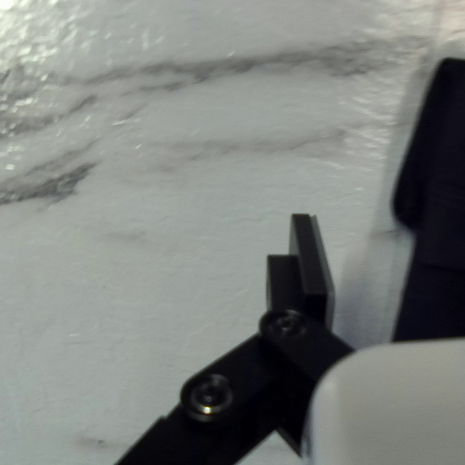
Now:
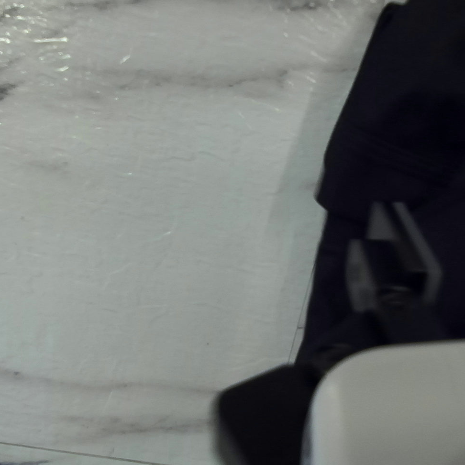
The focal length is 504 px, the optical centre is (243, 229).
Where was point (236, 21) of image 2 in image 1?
[295, 90]
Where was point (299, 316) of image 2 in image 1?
hidden
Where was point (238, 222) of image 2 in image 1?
hidden
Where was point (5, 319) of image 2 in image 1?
[88, 388]
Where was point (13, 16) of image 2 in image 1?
[91, 103]
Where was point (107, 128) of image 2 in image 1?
[180, 197]
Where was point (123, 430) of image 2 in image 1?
out of view
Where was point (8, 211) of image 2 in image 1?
[90, 282]
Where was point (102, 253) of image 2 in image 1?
[179, 316]
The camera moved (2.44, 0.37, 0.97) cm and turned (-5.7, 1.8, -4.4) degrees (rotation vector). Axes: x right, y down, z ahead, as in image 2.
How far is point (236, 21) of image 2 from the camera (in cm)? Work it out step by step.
Same point in image 1: (295, 90)
Lens distortion: small
With the camera's turn undone = (295, 90) rotated by (5.7, -1.8, 4.4) degrees = (293, 39)
Shift in x = 293 − 236 = 57 px
Pixels from centre = 293 − 243 = 50 px
Depth = (focal length × move right − pixels from centre × move ahead) / shift = (504 × 2.44 − 50 × 0.97) / 57 = (1229.76 − 48.5) / 57 = 1181.26 / 57 = 20.7 cm
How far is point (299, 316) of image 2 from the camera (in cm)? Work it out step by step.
Same point in image 1: hidden, so can't triangulate
Depth ≈ 24.6 cm
